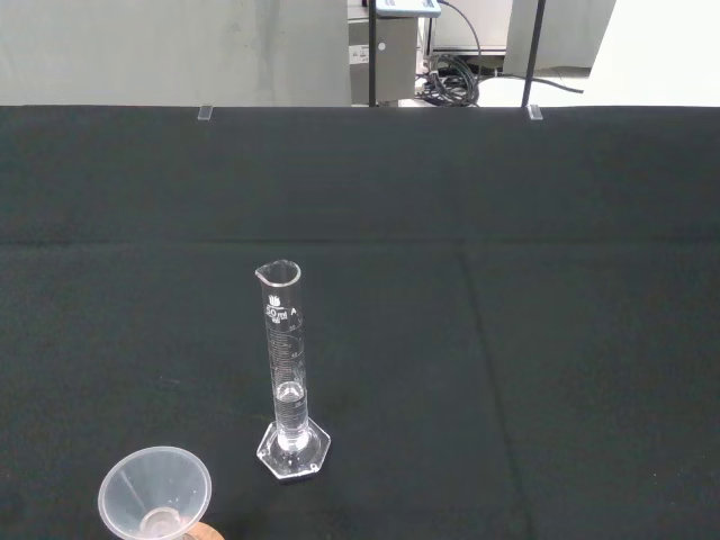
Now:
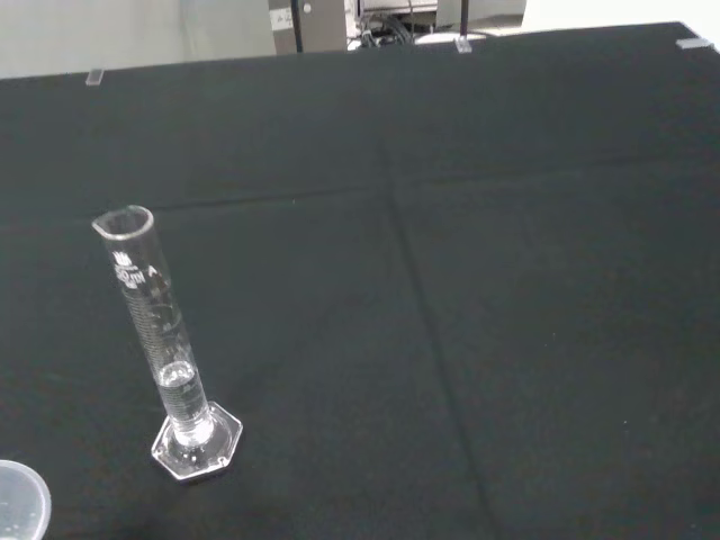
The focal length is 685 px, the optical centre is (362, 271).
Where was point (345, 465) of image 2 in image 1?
[415, 483]
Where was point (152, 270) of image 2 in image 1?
[293, 311]
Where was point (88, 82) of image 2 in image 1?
[199, 117]
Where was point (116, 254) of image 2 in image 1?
[270, 297]
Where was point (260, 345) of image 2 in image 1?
[345, 372]
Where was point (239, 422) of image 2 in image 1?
[328, 436]
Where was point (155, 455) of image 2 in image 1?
[260, 455]
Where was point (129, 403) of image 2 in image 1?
[237, 409]
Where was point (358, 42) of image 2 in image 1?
[424, 79]
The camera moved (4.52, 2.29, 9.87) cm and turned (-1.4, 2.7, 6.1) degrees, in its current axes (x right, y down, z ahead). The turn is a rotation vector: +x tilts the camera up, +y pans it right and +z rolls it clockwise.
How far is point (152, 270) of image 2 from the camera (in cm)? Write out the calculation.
Same point in image 1: (293, 311)
Lens distortion: small
Corrected for the turn = (293, 311) rotated by (1.4, -2.7, -6.1) degrees = (264, 303)
Parallax in x = 264 - 152 = 112 px
Pixels from centre = 264 - 362 = -98 px
Depth = (focal length * move right - pixels from centre * move ahead) / parallax = (685 * 4.52 - (-98) * 9.87) / 112 = (3096.2 - (-967.26)) / 112 = 4063.46 / 112 = 36.3 cm
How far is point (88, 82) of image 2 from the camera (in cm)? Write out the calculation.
Same point in image 1: (199, 117)
Lens distortion: small
Corrected for the turn = (199, 117) rotated by (1.4, -2.7, -6.1) degrees = (147, 118)
Parallax in x = 147 - 88 = 59 px
Pixels from centre = 147 - 362 = -215 px
Depth = (focal length * move right - pixels from centre * move ahead) / parallax = (685 * 4.52 - (-215) * 9.87) / 59 = (3096.2 - (-2122.05)) / 59 = 5218.25 / 59 = 88.4 cm
